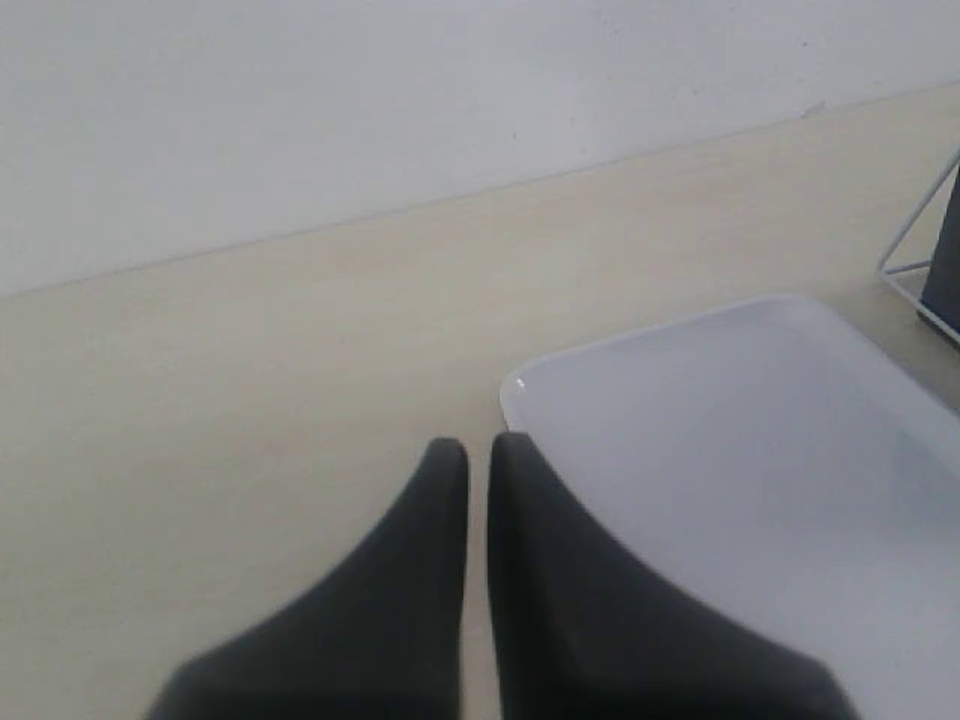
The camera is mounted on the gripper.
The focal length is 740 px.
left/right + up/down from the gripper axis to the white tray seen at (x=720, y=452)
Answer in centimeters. To line the gripper up with the white tray seen at (x=720, y=452) in its own frame, it should move 11.9 centimeters right and 11.6 centimeters down.
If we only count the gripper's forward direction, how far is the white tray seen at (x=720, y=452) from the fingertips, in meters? The gripper's remaining advance to be level with the white tray seen at (x=720, y=452) is 0.222 meters.
